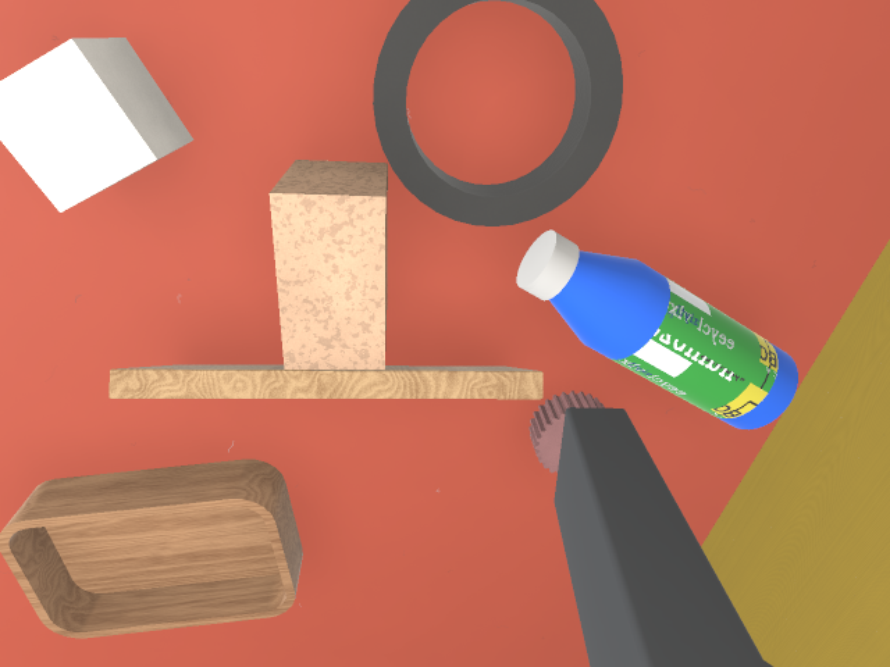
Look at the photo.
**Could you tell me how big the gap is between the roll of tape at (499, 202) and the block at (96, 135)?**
Approximately 8.1 cm

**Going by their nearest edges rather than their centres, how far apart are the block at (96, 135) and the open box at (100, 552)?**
Approximately 16.0 cm

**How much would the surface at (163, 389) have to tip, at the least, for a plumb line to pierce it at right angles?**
Approximately 28°

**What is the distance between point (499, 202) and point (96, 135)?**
Approximately 15.8 cm

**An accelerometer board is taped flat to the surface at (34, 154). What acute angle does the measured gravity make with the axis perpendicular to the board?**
Approximately 0°

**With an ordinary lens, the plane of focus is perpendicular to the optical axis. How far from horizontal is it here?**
Approximately 27°

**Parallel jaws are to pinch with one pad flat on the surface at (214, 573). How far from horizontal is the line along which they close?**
Approximately 89°

